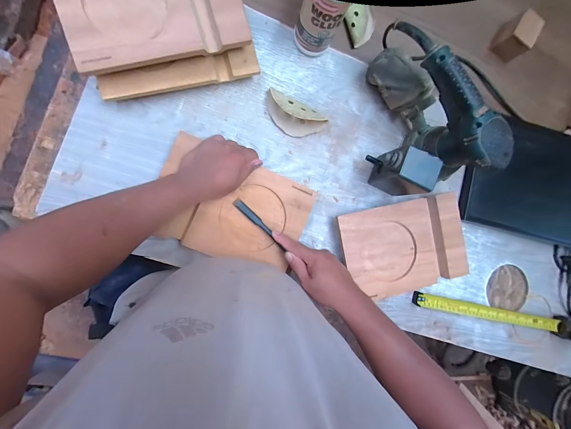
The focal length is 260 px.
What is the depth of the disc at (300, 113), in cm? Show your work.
Edges: (266, 100), (322, 129)
True size ~ 11.3 cm
Size in pixels = sqrt((322 - 266)**2 + (129 - 100)**2) = 63 px
Depth = focal length * true size / size in pixels = 260 * 11.3 / 63 = 46.6 cm
